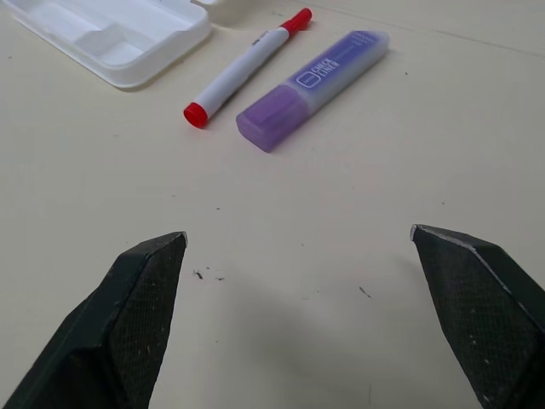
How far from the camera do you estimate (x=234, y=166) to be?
18.0 cm

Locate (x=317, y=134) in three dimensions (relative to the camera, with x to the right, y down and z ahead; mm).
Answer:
(28, -40, 187)

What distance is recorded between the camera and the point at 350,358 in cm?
11.3

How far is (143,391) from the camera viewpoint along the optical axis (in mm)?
68

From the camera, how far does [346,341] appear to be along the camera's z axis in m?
0.118

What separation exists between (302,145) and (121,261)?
13.1cm

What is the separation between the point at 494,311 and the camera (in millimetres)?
66

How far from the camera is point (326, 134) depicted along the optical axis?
0.187 meters

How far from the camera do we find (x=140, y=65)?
221 millimetres

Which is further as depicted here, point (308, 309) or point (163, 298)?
point (308, 309)

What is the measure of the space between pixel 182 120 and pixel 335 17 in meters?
0.141

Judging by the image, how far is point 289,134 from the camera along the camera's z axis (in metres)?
0.188

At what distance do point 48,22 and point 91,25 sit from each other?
4.2 cm

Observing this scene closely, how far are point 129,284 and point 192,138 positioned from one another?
14.0 cm

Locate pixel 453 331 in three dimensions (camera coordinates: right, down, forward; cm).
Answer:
(4.5, 3.0, 8.0)

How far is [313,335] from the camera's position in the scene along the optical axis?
0.399 ft

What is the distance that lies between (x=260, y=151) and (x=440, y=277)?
0.120 meters

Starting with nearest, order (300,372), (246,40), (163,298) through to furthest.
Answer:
(163,298) < (300,372) < (246,40)

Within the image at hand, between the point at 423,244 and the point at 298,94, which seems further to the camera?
the point at 298,94

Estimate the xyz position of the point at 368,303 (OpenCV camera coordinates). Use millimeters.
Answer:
(37, 36, 124)

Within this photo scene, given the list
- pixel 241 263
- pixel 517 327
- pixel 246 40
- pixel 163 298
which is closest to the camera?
pixel 517 327

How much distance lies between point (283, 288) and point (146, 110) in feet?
0.479

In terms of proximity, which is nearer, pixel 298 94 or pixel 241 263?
pixel 241 263
